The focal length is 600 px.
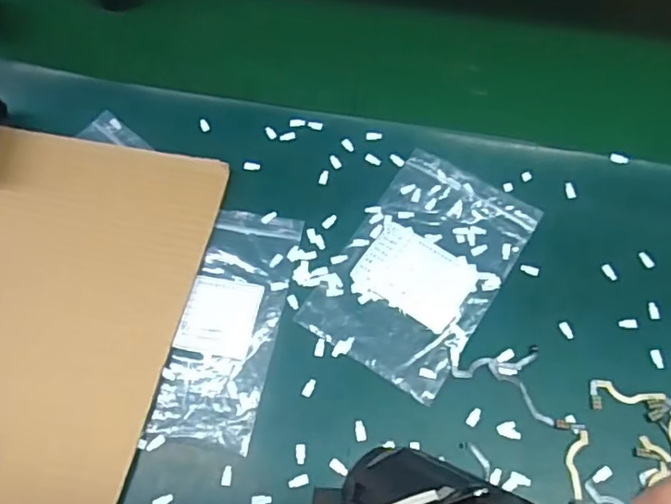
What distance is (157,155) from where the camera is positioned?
440 millimetres

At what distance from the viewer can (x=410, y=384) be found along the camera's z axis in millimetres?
362

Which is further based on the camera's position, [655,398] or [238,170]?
[238,170]

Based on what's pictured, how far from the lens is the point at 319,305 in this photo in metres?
0.38

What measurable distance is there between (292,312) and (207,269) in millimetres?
65

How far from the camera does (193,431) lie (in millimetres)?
353

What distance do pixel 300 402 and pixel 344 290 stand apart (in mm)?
77

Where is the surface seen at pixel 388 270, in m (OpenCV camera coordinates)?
(0.034, 0.012, 0.390)

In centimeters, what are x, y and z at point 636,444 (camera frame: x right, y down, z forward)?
(17.1, 10.9, 34.2)

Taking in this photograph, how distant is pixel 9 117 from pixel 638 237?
18.02 inches

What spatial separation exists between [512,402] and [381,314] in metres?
0.09

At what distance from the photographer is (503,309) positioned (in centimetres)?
37.9

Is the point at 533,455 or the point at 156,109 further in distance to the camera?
the point at 156,109

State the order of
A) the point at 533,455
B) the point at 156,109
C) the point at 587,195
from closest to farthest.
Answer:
1. the point at 533,455
2. the point at 587,195
3. the point at 156,109

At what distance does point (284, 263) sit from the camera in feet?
1.31

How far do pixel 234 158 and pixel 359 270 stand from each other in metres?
0.13

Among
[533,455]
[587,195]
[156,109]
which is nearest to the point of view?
[533,455]

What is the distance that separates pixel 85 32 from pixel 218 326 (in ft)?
1.45

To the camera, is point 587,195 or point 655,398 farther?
point 587,195

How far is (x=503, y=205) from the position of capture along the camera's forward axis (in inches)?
16.00

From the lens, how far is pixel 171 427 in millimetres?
354

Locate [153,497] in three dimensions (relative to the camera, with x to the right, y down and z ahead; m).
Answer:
(-0.102, 0.138, 0.337)

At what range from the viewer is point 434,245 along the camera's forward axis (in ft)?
1.31
